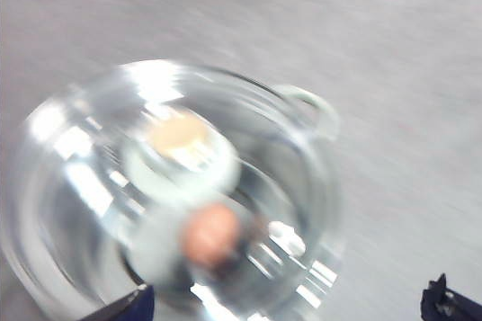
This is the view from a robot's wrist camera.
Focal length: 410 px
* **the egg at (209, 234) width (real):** 0.042 m
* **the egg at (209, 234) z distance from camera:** 0.306 m
